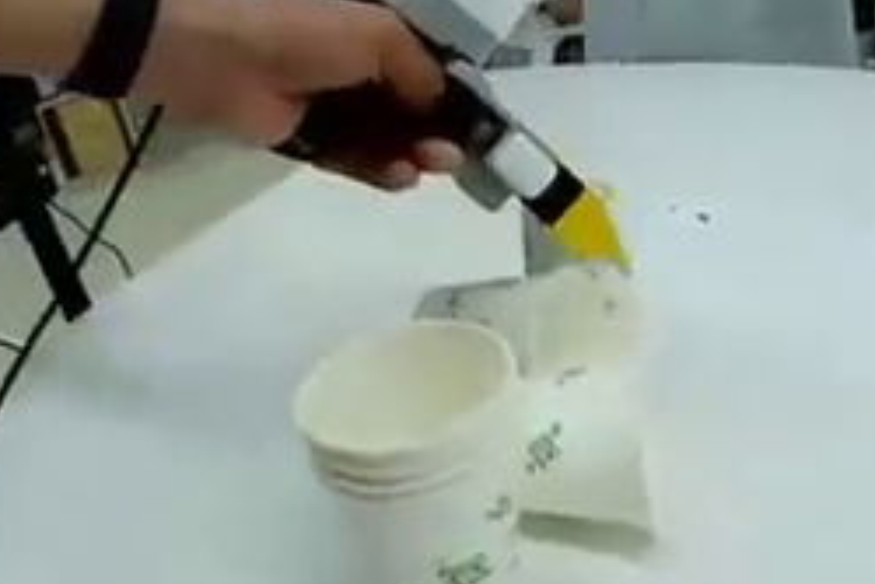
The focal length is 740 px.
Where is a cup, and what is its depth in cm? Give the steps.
Pixel: (404, 417)
Opposite edges: (348, 511), (521, 427)
Size in the image = √((521 - 348)² + (511 - 427)²) = 192 px
True size ≈ 6.3 cm
Distance from the camera = focal length × true size / size in the image = 740 × 6.3 / 192 = 24.3 cm
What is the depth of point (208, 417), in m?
0.462
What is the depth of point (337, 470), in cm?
23.5
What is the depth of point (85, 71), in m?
0.239
